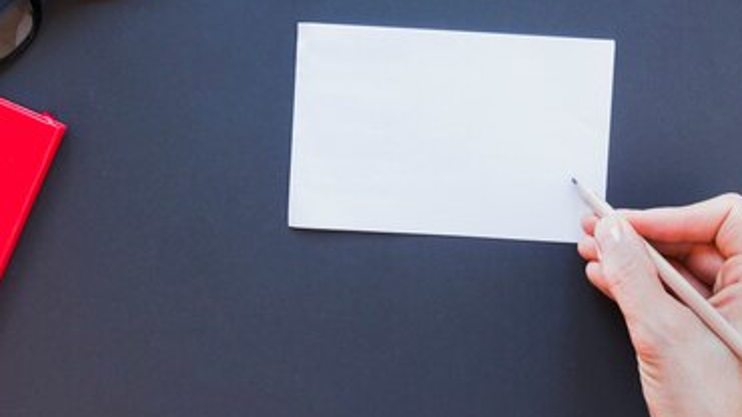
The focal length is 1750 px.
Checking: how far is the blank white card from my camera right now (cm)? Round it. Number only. 79
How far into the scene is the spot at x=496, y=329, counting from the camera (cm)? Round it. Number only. 80
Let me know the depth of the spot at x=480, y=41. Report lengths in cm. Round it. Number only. 80
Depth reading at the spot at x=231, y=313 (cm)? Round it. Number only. 80
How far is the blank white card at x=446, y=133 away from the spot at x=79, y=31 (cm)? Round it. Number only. 17
